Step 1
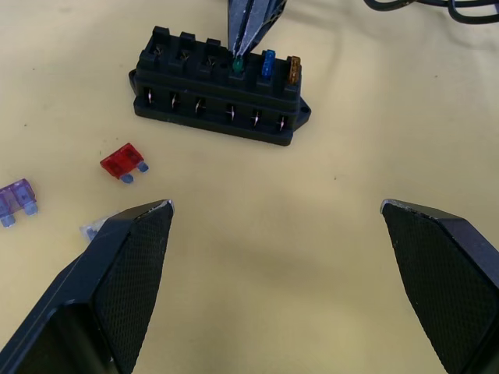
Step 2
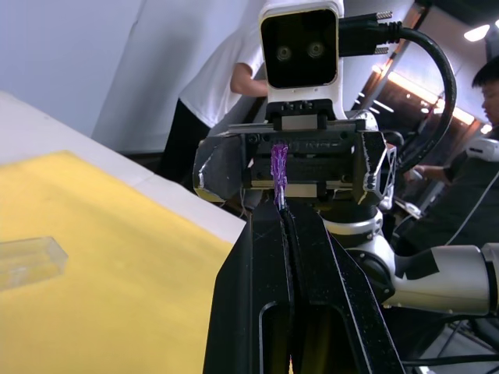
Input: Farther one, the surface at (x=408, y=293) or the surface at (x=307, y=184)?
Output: the surface at (x=408, y=293)
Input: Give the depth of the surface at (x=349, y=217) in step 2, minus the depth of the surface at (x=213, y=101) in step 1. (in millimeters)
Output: 120 millimeters
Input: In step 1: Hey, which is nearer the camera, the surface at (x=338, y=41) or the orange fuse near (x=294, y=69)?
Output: the orange fuse near (x=294, y=69)
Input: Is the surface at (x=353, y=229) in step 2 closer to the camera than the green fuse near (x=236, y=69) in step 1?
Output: no
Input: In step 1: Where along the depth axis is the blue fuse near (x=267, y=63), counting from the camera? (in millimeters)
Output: 169 millimeters
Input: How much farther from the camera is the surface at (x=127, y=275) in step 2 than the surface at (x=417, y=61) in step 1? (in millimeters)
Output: 102 millimeters
